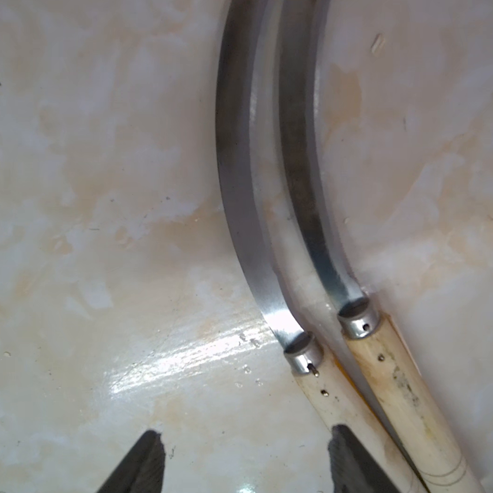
the grey-bladed small sickle located at (237, 93) lateral offset from the gripper axis = Left 0.5 centimeters
Vertical direction from the gripper axis to the grey-bladed small sickle located at (237, 93) in wrist view = Up
depth to the grey-bladed small sickle located at (237, 93) = 12.7 centimeters
